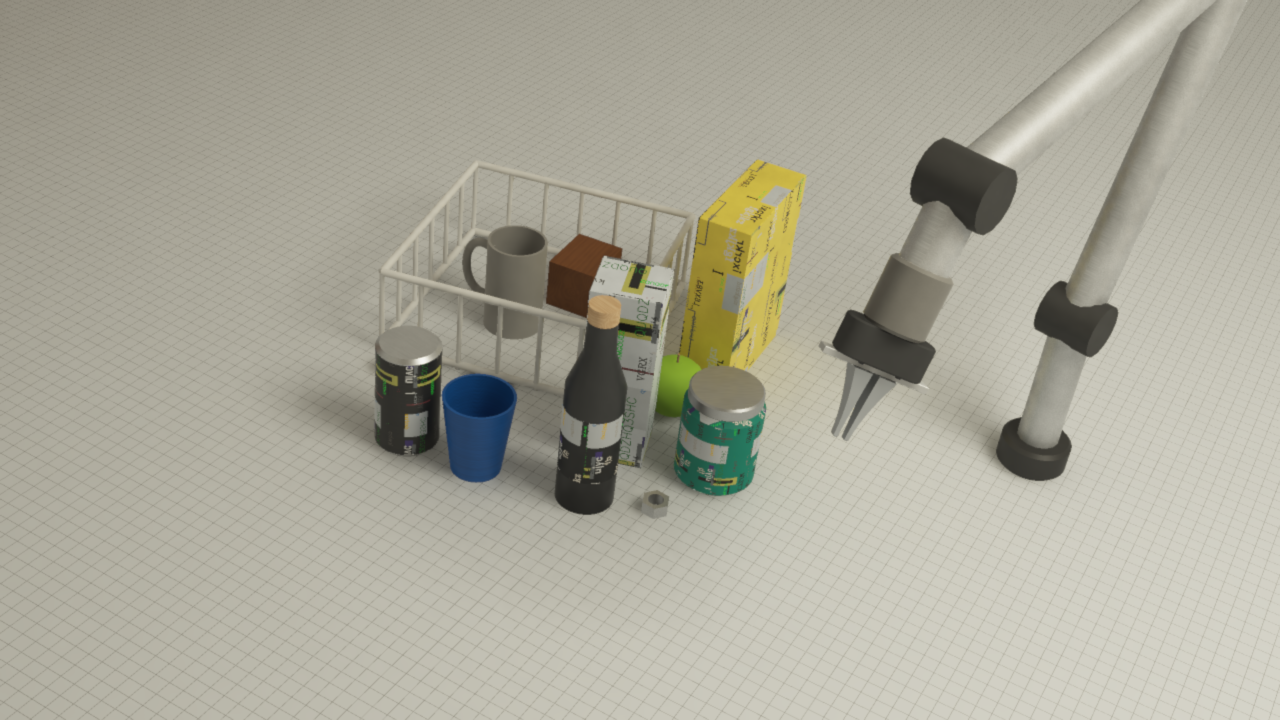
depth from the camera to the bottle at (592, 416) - 145 centimeters.
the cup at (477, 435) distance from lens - 150 centimeters.
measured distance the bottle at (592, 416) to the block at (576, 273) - 36 centimeters.
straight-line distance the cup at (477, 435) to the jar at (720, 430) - 24 centimeters.
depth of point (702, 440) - 152 centimeters.
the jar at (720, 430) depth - 151 centimeters.
